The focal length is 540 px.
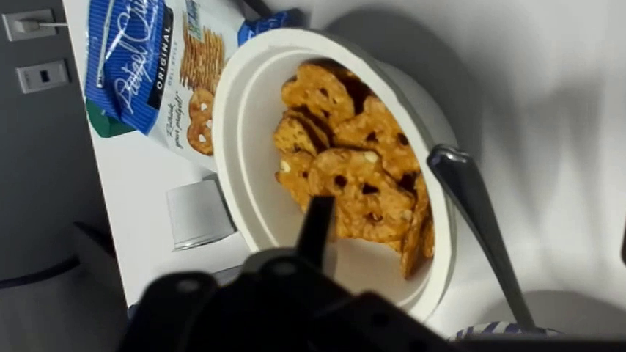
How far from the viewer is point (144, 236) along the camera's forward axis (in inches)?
22.91

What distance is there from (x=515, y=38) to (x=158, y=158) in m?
0.357

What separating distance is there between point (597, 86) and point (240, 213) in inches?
7.75

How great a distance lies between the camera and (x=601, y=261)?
22.5 centimetres

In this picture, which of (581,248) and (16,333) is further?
(16,333)

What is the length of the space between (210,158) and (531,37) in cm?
23.2

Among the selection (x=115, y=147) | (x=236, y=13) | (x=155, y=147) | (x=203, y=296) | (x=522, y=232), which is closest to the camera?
(x=203, y=296)

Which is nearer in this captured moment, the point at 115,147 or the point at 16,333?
the point at 115,147

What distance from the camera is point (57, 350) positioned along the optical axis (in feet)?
4.599

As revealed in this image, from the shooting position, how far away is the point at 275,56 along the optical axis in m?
0.257

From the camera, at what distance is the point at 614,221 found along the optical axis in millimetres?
215

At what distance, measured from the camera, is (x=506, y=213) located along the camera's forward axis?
252 millimetres

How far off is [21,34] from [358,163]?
1.485 meters

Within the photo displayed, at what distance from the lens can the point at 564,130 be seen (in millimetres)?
217

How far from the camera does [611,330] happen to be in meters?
0.231

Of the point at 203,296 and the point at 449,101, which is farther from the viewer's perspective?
the point at 449,101

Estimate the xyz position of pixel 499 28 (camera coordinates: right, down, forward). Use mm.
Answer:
(81, -64, 223)

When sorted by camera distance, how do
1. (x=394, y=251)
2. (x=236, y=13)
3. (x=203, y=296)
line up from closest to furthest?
1. (x=203, y=296)
2. (x=394, y=251)
3. (x=236, y=13)

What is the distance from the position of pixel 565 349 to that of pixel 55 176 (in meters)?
1.737

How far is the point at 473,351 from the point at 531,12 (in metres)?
0.168

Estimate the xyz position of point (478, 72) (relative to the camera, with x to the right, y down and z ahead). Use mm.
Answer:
(76, -47, 238)

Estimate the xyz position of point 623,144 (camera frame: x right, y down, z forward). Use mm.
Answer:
(123, -13, 201)

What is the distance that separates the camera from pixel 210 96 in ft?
1.168
